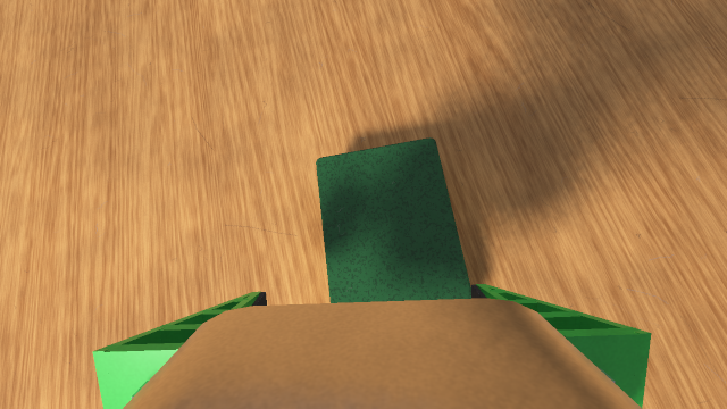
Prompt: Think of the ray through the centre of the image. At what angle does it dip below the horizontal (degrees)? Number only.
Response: 72

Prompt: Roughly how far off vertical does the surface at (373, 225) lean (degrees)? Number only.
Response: 90

